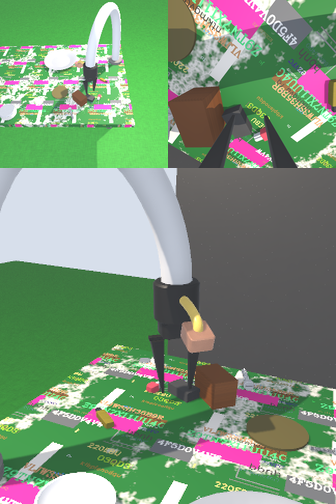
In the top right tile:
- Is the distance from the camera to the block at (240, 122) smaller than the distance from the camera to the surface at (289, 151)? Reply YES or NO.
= YES
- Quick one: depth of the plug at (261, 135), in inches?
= 6.4
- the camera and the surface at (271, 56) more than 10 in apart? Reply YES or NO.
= NO
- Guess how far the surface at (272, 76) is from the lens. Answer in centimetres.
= 14.5
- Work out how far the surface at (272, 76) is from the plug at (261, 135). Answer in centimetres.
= 10.3
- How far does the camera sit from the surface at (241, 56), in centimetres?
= 13.8
